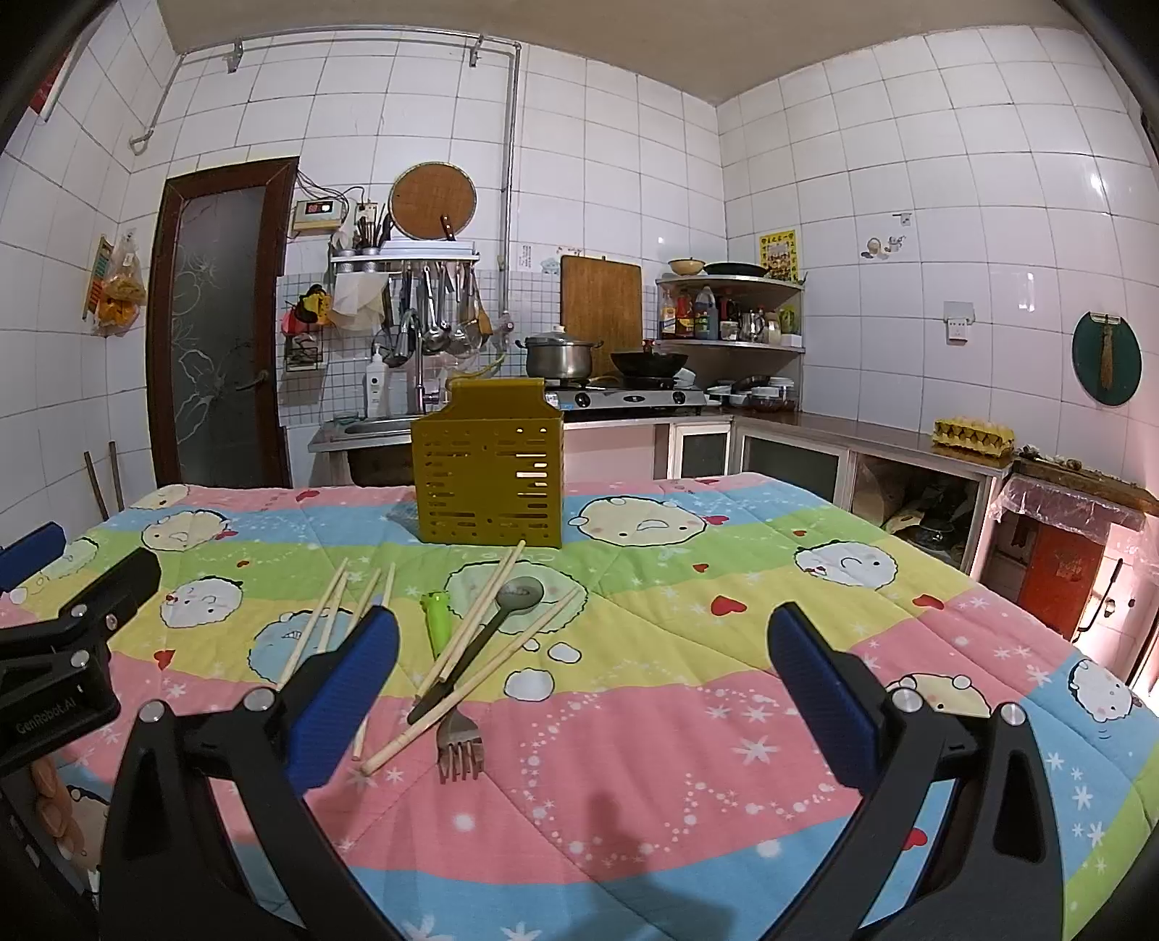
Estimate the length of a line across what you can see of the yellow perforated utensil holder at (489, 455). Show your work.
True size ≈ 15.1 cm
Edges: (413, 462), (562, 462)
Size in the image = 562 - 413 = 149 px
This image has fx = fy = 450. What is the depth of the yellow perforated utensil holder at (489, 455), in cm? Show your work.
Depth = focal length * true size / size in the image = 450 * 15.1 / 149 = 45.6 cm
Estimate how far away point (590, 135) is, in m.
1.752
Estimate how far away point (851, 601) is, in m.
0.289
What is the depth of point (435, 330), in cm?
156.7
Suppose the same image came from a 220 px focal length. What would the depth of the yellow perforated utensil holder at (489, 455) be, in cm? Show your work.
Depth = focal length * true size / size in the image = 220 * 15.1 / 149 = 22.3 cm
